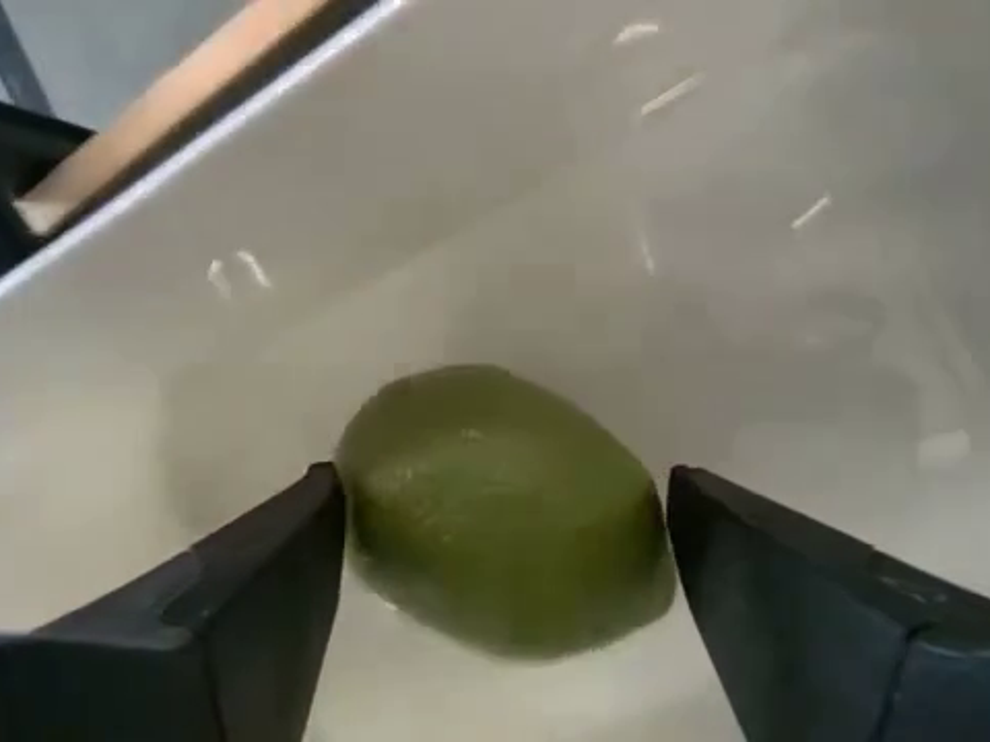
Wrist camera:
The left/right gap between the gripper fingers and the green lime measures 0.2 cm left.
